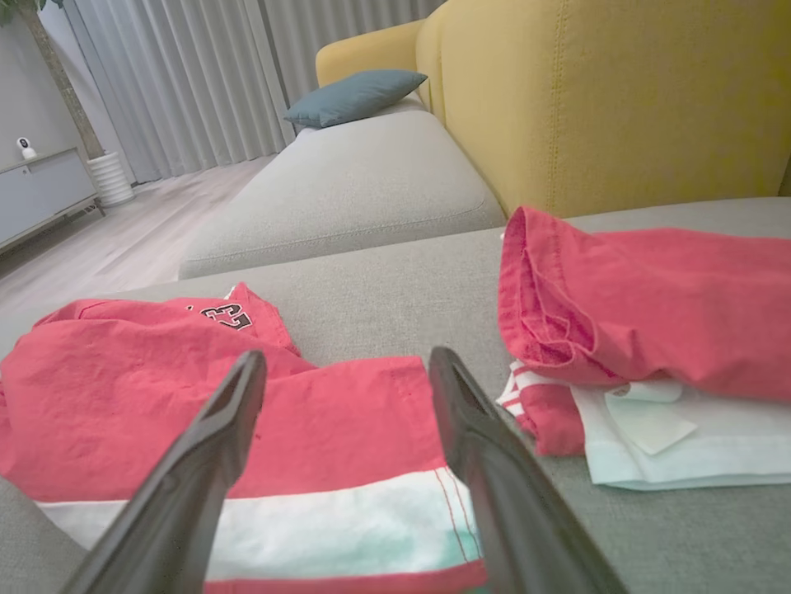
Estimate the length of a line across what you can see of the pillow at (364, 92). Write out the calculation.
Physical size ≈ 52.2 cm
Edge pixels: (295, 122), (415, 72)
Size in pixels = √((415 - 295)² + (122 - 72)²) = 130 px
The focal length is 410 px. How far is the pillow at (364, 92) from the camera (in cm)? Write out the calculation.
Distance = focal length × physical size / size in pixels = 410 × 52.2 / 130 = 164.6 cm
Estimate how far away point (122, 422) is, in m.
0.21
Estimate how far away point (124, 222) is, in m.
2.67
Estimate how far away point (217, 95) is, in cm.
345.8
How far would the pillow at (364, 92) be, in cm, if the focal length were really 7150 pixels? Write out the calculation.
Distance = focal length × physical size / size in pixels = 7150 × 52.2 / 130 = 2871.0 cm
